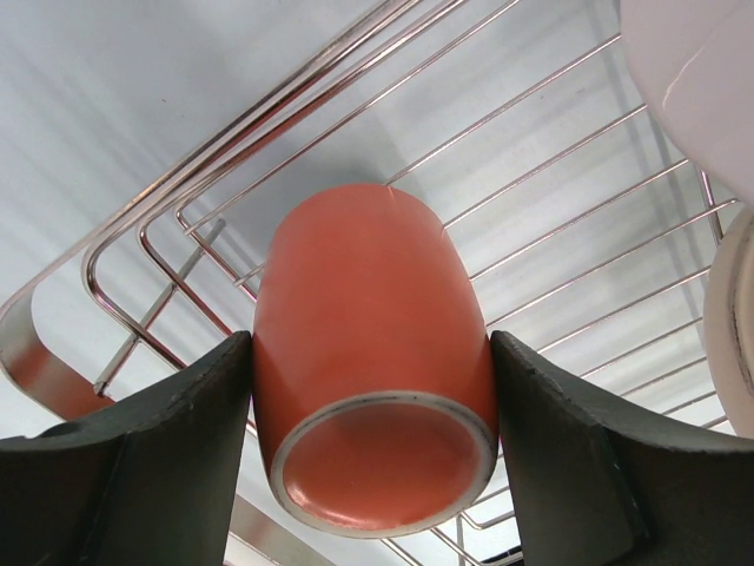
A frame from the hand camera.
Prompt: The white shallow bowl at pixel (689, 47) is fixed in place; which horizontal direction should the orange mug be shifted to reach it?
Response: Right

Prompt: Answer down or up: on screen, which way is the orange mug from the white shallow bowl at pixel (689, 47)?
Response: Down

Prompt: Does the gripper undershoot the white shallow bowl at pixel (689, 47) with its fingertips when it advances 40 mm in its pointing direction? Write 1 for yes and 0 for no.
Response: 0

